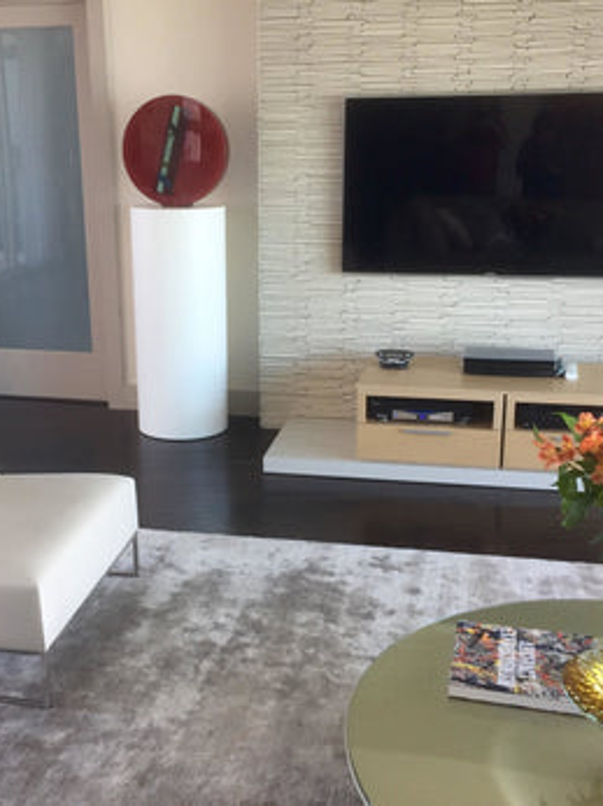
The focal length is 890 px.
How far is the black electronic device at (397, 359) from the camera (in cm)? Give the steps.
Opposite edges: (375, 356), (413, 357)
True span ≈ 17.9 cm
Span in pixels = √((413 − 375)² + (357 − 356)²) = 38 px
Depth = focal length × true span ÷ span in pixels = 890 × 17.9 ÷ 38 = 419.2 cm
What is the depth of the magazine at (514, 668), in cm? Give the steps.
Opposite edges: (456, 625), (597, 647)
True span ≈ 30.1 cm
Span in pixels = √((597 − 456)² + (647 − 625)²) = 143 px
Depth = focal length × true span ÷ span in pixels = 890 × 30.1 ÷ 143 = 187.3 cm
